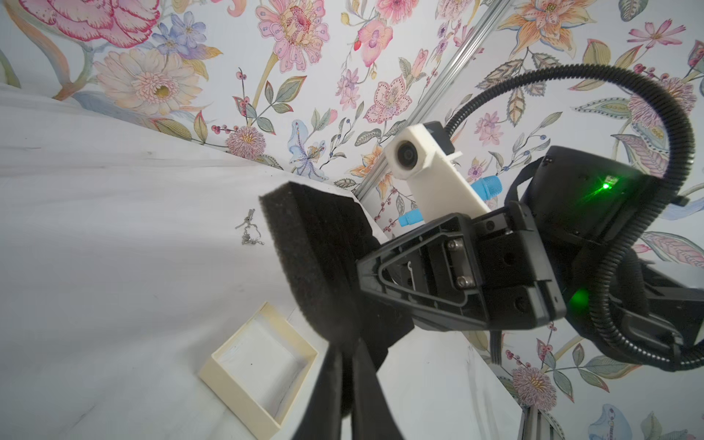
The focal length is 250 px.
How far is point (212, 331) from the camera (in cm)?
26.1
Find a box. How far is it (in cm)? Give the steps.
Pixel: (255, 371)
Endpoints: (230, 337), (293, 401)
Apparent size = √((293 − 230)² + (401 − 337)²) = 90 px
Physical size ≈ 9.1 cm
Depth = focal length × physical size ÷ apparent size = 250 × 9.1 ÷ 90 = 25.3 cm
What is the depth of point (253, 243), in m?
0.40
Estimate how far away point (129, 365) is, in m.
0.20
